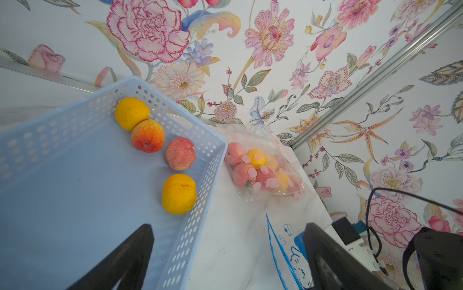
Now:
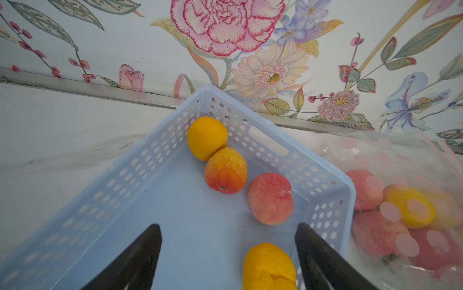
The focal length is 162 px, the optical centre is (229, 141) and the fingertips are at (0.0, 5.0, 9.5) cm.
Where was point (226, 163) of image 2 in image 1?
[150, 126]
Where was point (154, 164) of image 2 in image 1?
[83, 126]
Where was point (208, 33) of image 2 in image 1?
[136, 42]
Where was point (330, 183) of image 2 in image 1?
[216, 144]
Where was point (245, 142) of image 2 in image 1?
[163, 121]
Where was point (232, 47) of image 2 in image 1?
[154, 56]
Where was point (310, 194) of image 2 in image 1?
[207, 156]
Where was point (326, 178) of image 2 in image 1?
[214, 141]
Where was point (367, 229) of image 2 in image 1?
[237, 170]
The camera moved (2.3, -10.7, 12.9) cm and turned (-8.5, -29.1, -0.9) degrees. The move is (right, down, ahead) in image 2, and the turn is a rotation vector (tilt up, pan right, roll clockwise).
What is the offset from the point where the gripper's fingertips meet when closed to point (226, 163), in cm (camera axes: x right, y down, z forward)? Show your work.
Same point in image 1: (150, 126)
Lens distortion: small
Without the rotation = (150, 126) rotated by (8.5, 29.1, 0.9) degrees = (238, 103)
Disparity in y = 103 - 163 = -60 px
Pixels from centre = 103 - 141 = -38 px
Depth = (focal length · move down - pixels from centre · move ahead) / disparity = (162 · (-10.7) - (-38) · 12.9) / (-60) = (-1733.4 - (-490.2)) / (-60) = -1243.2 / (-60) = 20.7 cm
Right of the camera = (x - centre x) · depth / focal length = (226 - 229) · 20.7 / 162 = -0.4 cm
Down from the camera = (y - centre y) · depth / focal length = (163 - 141) · 20.7 / 162 = 2.8 cm
Offset = (right, down, depth) - fingertips = (-0.4, 2.8, 20.7) - (0.0, 5.0, 9.5) = (-0.4, -2.2, 11.2) cm
Would closing now pinch that exact spot? no
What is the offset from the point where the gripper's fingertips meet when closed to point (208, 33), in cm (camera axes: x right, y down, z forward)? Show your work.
Same point in image 1: (136, 42)
Lens distortion: small, but non-square pixels can throw off triangulation
Depth by eye ≈ 25.3 cm
Right of the camera ≈ -3.3 cm
Down from the camera ≈ -15.8 cm
Offset = (right, down, depth) - fingertips = (-3.3, -15.8, 25.3) - (0.0, 5.0, 9.5) = (-3.3, -20.8, 15.8) cm
Would closing now pinch that exact spot? no
